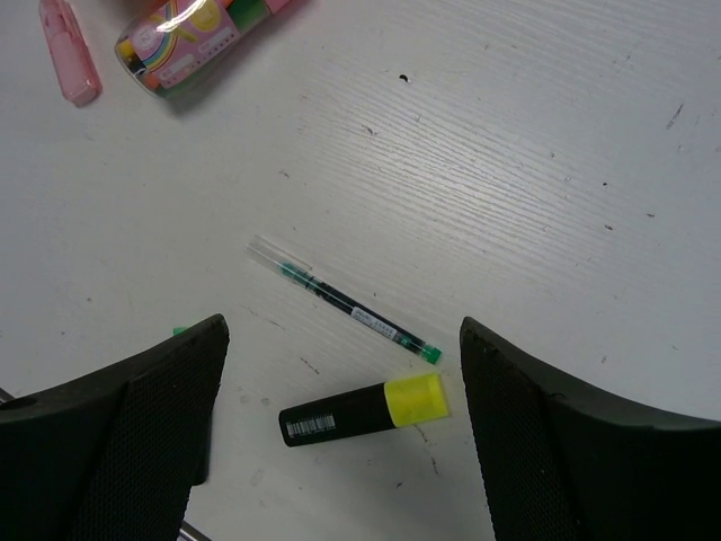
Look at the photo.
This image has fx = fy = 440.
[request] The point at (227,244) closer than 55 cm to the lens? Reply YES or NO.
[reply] YES
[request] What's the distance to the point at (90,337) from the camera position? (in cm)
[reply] ~32.5 cm
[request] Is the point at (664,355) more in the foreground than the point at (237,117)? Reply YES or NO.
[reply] YES
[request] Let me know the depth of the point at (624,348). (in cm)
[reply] ~24.2 cm
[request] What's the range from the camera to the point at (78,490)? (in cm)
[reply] ~7.1 cm
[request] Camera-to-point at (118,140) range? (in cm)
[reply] ~32.1 cm
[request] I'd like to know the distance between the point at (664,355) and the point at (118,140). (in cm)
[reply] ~38.1 cm
